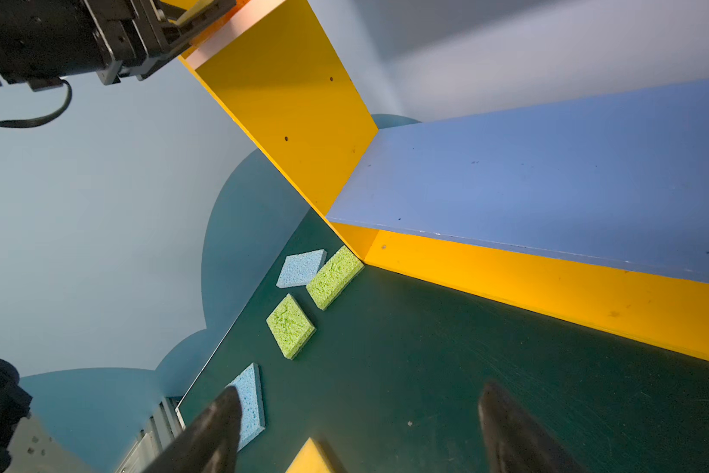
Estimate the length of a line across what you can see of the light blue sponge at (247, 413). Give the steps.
True size ≈ 12.1 cm
Edges: (243, 371), (251, 440)
Size in the image = √((251 − 243)² + (440 − 371)²) = 69 px
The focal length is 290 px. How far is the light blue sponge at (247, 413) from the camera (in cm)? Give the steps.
Distance = focal length × true size ÷ size in the image = 290 × 12.1 ÷ 69 = 50.9 cm
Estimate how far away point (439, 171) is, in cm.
40.1
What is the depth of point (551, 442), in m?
0.066
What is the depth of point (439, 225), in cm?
34.7
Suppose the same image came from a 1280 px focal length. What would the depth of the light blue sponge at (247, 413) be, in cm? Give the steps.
Distance = focal length × true size ÷ size in the image = 1280 × 12.1 ÷ 69 = 224.5 cm
